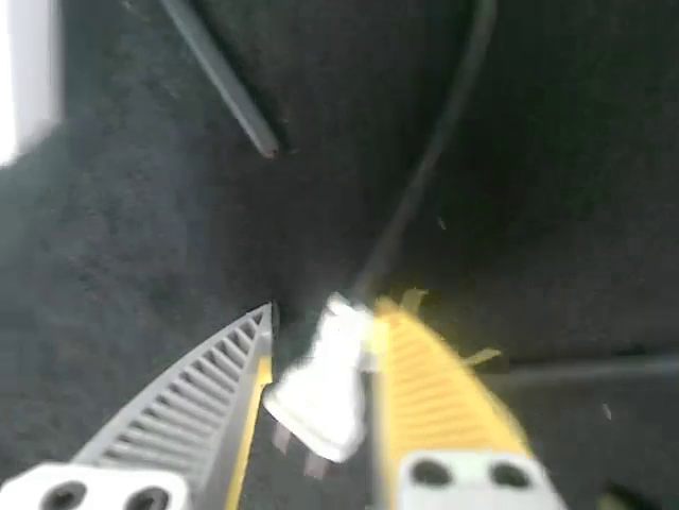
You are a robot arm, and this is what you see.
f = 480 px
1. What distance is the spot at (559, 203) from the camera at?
10.4 cm, roughly.
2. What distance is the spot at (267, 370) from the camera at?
10.9 cm, roughly.
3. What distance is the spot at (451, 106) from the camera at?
9.0 cm, roughly.
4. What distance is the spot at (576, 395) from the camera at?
13.9 cm, roughly.
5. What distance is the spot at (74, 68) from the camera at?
8.0 cm, roughly.
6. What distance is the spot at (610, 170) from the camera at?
10.0 cm, roughly.
